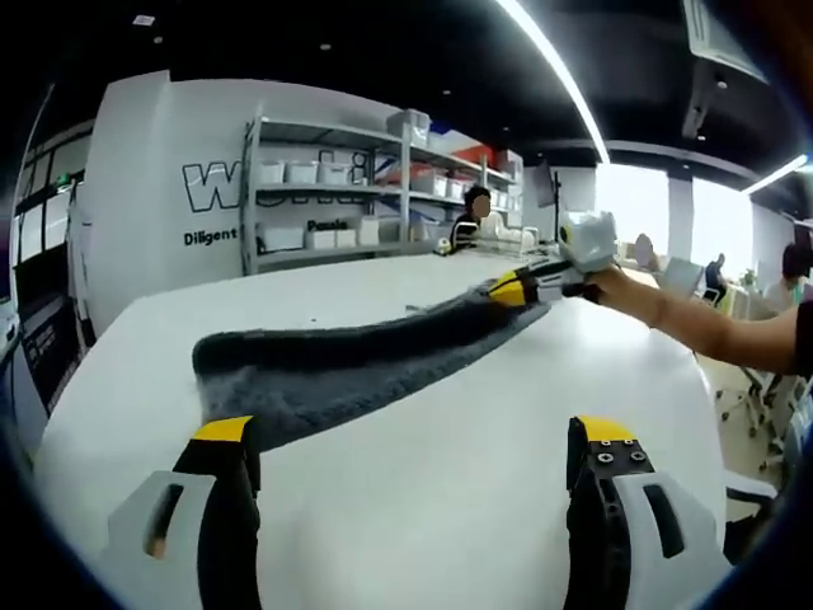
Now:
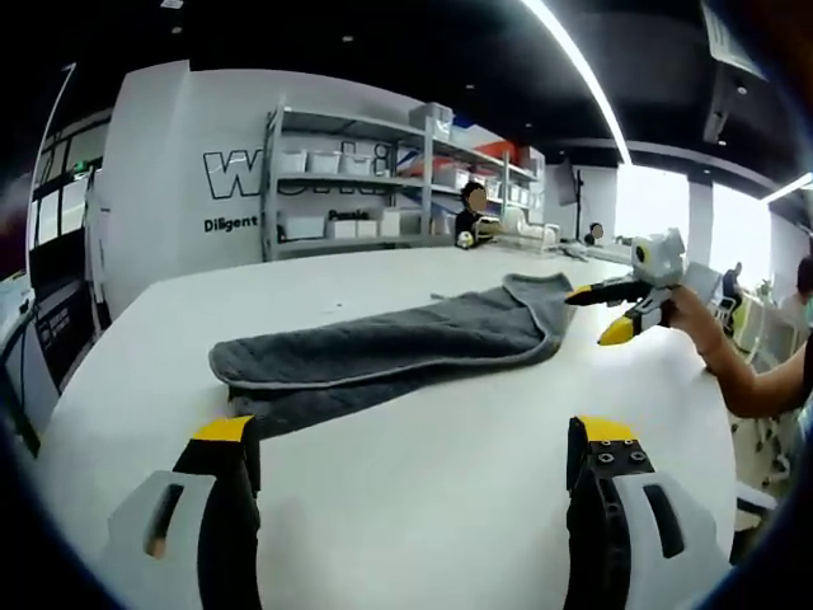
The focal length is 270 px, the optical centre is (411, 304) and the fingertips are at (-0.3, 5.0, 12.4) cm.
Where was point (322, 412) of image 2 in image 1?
[315, 421]
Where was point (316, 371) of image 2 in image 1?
[306, 380]
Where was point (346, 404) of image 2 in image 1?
[338, 413]
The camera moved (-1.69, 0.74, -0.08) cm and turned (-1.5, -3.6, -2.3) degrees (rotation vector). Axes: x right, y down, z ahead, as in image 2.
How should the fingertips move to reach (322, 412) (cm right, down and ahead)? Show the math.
In image 1: (315, 421)
Lens distortion: too large to triangulate
Depth ≈ 18.8 cm
Right of the camera ≈ -6.9 cm
Down from the camera ≈ 8.3 cm
From the fingertips = (right, down, depth) − fingertips = (-6.9, 8.3, 18.8) − (-0.3, 5.0, 12.4) = (-6.6, 3.3, 6.4) cm
Would the fingertips close on that exact spot? no
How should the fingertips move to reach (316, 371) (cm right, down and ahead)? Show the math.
In image 1: (306, 380)
Lens distortion: too large to triangulate
Depth ≈ 21.9 cm
Right of the camera ≈ -8.2 cm
Down from the camera ≈ 5.8 cm
From the fingertips = (right, down, depth) − fingertips = (-8.2, 5.8, 21.9) − (-0.3, 5.0, 12.4) = (-7.9, 0.8, 9.5) cm
Would the fingertips close on that exact spot? no
